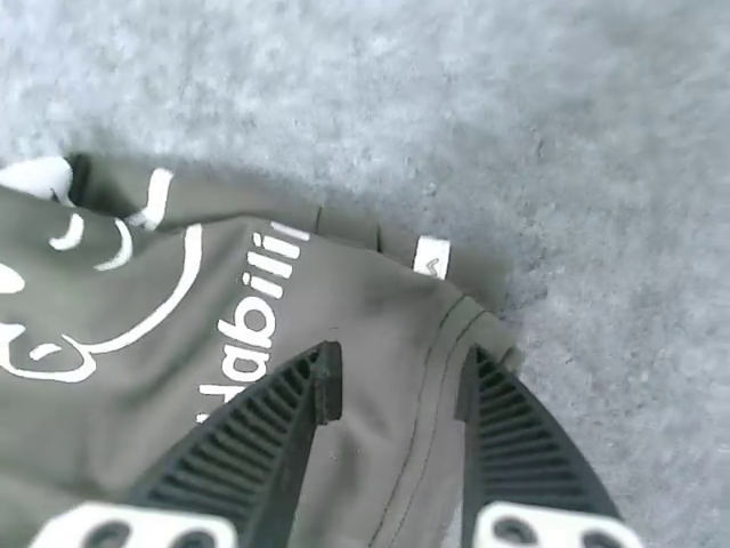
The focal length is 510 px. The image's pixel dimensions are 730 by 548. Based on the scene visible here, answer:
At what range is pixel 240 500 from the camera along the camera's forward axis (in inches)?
3.21

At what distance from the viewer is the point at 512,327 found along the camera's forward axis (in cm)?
17.9

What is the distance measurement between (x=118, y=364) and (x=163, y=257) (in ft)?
0.121

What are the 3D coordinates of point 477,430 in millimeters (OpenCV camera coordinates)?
(19, 30, 98)

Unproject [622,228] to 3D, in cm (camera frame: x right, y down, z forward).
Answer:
(8.2, -1.5, 17.2)

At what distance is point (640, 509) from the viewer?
19.4cm

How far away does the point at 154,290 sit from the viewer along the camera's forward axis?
0.495 feet

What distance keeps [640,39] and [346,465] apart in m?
0.162

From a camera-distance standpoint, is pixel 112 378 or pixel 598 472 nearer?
pixel 112 378

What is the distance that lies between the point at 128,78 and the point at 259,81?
0.041m

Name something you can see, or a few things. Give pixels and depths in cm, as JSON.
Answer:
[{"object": "small white label", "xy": [430, 257], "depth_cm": 16.0}]

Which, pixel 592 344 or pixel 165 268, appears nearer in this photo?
pixel 165 268

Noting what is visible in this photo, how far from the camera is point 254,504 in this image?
0.081m

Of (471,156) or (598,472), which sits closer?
(471,156)

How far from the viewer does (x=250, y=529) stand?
0.077 metres

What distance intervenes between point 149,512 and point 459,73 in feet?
0.470

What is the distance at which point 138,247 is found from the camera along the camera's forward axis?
0.485 feet

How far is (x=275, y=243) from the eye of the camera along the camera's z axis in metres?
0.152
